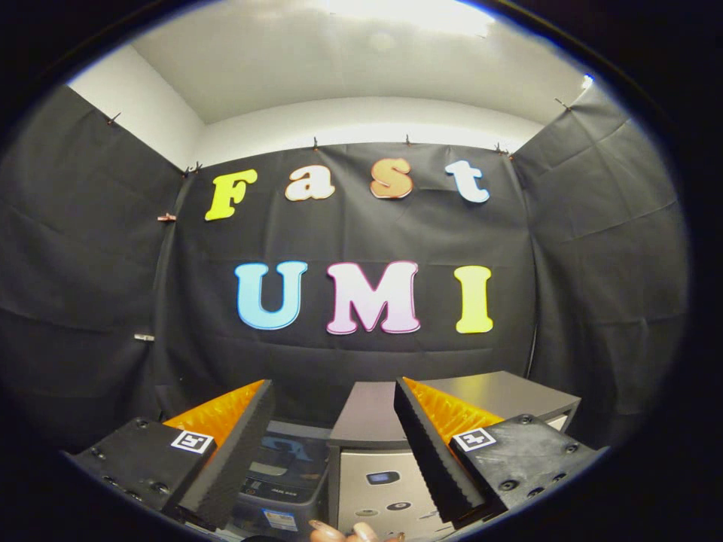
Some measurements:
Does the spot at pixel (230, 341) appear closer to the camera than the spot at pixel (430, 430) in this picture? Reply YES or NO.
NO
How much distance separates the camera from the spot at pixel (422, 339)? Give it in inches. Digits only.
32.8
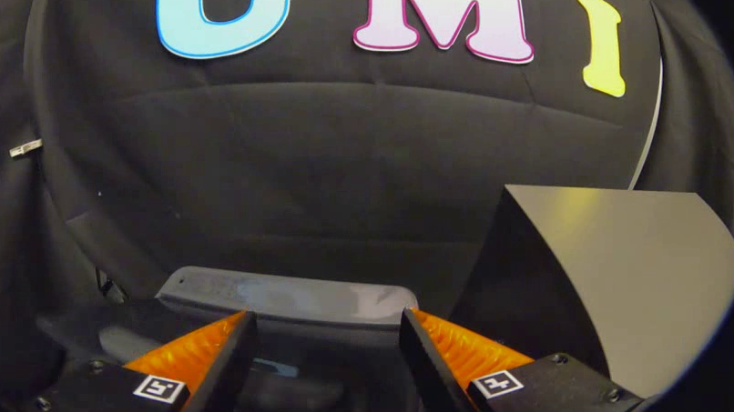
Does the spot at pixel (343, 235) appear closer to the camera than the spot at pixel (218, 108) in this picture? Reply YES or NO.
NO
How much distance separates the camera from the spot at pixel (374, 262)? Give it in inches. Digits only.
26.9
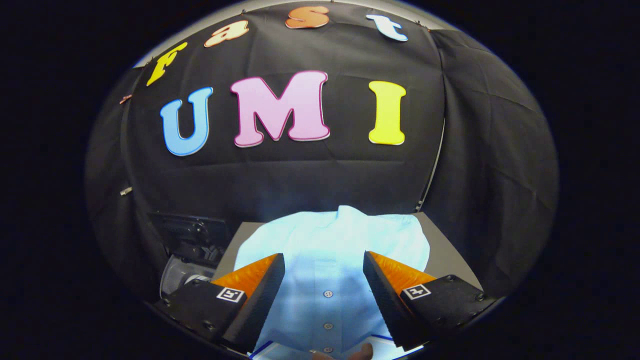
Does the spot at pixel (334, 179) appear closer to the camera than the spot at pixel (258, 282) in this picture? Reply YES or NO.
NO
How much distance separates the camera from the spot at pixel (339, 179)? Give it in inches. Digits only.
25.3
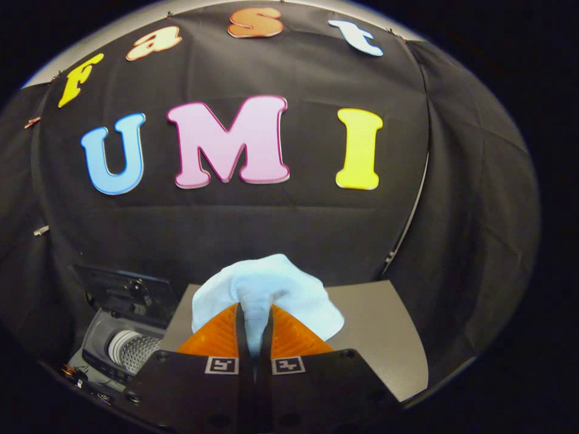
Does the spot at pixel (259, 150) appear closer to the camera than the spot at pixel (335, 192) in this picture? Reply YES or NO.
YES
How much distance separates the camera from the spot at pixel (192, 234)? Give it in inches. Digits only.
24.7
